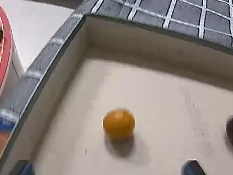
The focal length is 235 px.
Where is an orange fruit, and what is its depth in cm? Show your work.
Location: (118, 123)
Edge pixels: (115, 109), (123, 141)
Span in the image = sqrt((123 - 115)**2 + (141 - 109)**2) = 33 px
Actual span ~ 2.3 cm
Depth = focal length * actual span / span in the image = 235 * 2.3 / 33 = 16.4 cm
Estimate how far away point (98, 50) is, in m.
0.208
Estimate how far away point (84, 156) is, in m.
0.156
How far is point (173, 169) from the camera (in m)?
0.152
